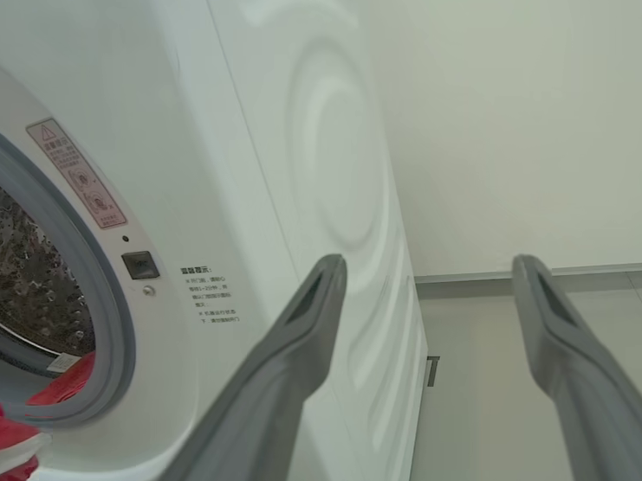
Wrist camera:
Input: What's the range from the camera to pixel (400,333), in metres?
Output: about 0.650 metres
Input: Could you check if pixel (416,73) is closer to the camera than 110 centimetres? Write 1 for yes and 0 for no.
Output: 1
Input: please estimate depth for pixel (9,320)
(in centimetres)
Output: about 58.5 centimetres
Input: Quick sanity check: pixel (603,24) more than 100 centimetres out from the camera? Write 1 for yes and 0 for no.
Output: 0
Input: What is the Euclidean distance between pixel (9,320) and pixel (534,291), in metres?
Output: about 0.654 metres
